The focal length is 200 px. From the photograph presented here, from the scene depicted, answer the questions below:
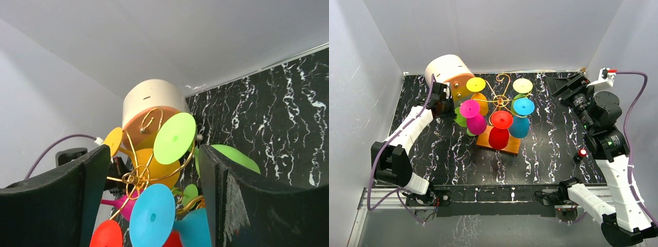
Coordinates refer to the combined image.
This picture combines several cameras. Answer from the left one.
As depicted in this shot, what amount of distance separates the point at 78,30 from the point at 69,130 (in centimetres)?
39.9

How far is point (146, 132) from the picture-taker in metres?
0.608

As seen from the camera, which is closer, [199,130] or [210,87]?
[199,130]

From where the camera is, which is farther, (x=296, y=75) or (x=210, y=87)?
(x=210, y=87)

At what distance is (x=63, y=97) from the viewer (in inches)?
33.97

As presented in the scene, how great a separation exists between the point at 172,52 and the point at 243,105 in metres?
0.316

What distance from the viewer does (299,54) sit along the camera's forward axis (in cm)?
59.0

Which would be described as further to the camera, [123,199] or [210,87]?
[210,87]

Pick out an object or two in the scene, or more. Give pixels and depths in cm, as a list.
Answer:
- rack (135, 177): 31.5 cm

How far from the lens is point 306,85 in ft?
1.740

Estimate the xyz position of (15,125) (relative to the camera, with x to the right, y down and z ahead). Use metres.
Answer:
(-0.546, 0.001, 0.729)

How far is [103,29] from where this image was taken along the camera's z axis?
0.712 meters

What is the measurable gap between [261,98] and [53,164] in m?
0.793

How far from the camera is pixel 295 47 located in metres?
0.593

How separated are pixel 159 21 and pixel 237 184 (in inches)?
26.33

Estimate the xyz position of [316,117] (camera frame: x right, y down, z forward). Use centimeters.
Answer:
(36.1, -1.8, 47.7)

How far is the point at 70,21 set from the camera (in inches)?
27.93

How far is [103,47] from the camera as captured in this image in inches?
30.86
